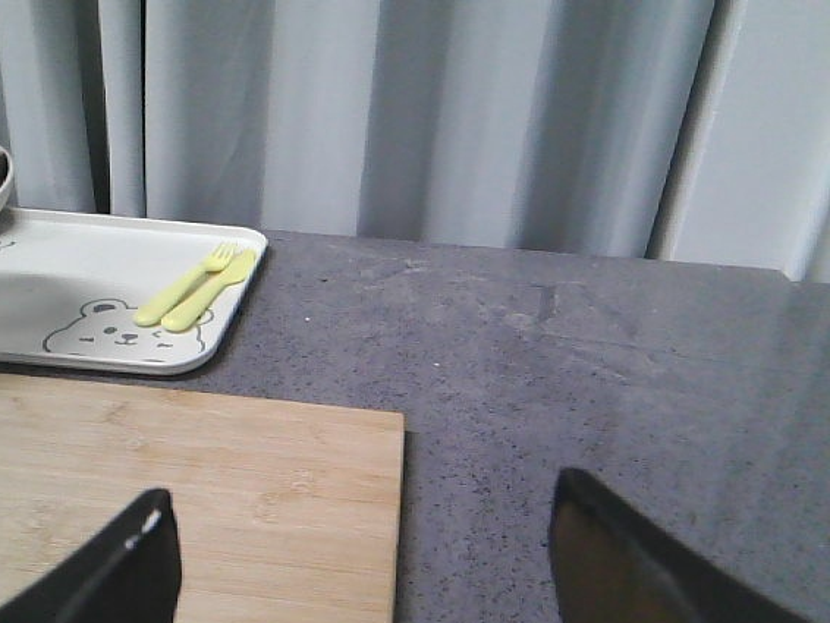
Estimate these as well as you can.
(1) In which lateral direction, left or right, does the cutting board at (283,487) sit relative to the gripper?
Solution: Left
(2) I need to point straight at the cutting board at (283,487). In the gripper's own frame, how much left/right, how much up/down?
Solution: Left 4 centimeters; down 14 centimeters
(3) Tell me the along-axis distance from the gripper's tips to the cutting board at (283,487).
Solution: 23 centimeters
